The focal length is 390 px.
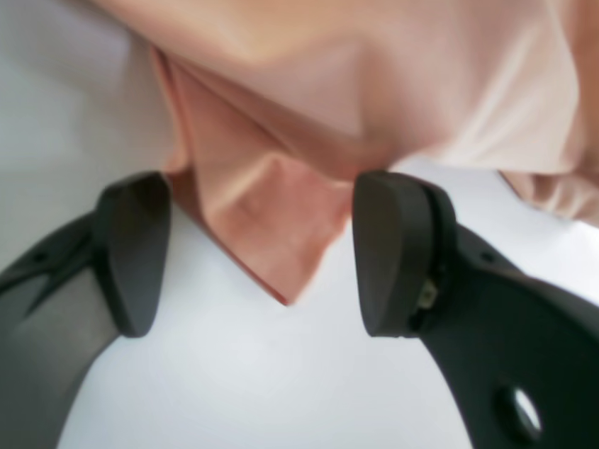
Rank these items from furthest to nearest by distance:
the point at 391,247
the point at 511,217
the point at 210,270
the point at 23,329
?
the point at 511,217 → the point at 210,270 → the point at 391,247 → the point at 23,329

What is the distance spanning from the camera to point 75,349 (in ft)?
0.24

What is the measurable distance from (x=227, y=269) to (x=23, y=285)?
68mm

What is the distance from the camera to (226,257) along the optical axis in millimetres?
124

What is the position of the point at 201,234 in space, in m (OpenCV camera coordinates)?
(-0.030, 0.003, 0.116)

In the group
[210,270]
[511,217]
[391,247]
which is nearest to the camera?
[391,247]

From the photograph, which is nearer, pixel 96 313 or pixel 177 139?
pixel 96 313

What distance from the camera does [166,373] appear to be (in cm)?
11.8

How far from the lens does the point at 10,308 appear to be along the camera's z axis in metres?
0.06

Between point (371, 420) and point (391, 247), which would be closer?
point (391, 247)

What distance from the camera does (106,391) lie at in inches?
4.30

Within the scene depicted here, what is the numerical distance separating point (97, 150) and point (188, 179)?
0.03m

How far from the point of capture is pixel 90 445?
107 mm

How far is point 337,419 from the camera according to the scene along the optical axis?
0.15m

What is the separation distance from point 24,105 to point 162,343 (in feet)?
0.26

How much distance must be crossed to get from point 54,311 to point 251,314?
0.237ft

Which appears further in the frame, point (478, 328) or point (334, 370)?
point (334, 370)

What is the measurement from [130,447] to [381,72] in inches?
5.63

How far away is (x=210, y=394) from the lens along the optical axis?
126 mm

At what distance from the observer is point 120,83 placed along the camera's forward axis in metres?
0.11

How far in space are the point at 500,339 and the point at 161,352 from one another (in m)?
0.09

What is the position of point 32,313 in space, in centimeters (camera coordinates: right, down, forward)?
(-4.6, 1.5, 6.3)

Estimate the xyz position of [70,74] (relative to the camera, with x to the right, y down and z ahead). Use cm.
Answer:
(-6.4, -4.2, 10.2)
